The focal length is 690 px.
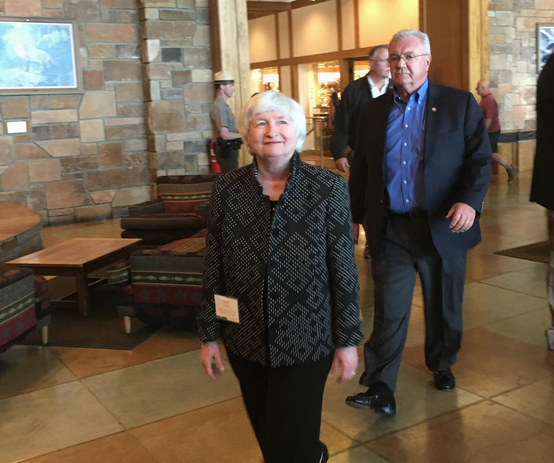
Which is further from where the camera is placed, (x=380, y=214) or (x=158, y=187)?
(x=158, y=187)

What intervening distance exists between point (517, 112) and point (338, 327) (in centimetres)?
1132

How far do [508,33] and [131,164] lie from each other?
692 cm

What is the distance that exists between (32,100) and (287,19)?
9819 millimetres

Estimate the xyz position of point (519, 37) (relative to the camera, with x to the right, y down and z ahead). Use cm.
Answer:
(423, -339, 1213)

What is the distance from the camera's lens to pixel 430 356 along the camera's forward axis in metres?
3.35

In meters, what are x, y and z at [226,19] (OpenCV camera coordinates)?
(-0.68, -2.86, 9.39)

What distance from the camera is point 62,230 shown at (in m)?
8.73

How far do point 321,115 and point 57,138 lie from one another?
30.5ft

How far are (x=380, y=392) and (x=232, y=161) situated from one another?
17.3 feet

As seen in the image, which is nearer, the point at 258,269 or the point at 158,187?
the point at 258,269

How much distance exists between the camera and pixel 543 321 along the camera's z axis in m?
4.34

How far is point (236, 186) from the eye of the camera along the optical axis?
2.10 metres

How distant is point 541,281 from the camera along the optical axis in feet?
17.1

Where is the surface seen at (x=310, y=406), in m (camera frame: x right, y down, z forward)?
(0.10, 0.52, 2.05)

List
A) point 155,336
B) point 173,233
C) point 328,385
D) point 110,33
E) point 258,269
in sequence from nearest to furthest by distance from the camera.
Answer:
point 258,269
point 328,385
point 155,336
point 173,233
point 110,33

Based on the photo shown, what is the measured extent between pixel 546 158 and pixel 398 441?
5.32ft

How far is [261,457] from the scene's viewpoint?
283cm

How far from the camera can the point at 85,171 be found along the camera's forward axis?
9.21m

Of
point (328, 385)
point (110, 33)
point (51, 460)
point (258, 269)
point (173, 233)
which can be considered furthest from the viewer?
point (110, 33)

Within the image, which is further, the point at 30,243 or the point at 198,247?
the point at 30,243

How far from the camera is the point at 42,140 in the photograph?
8859mm

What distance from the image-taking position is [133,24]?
9.26 m
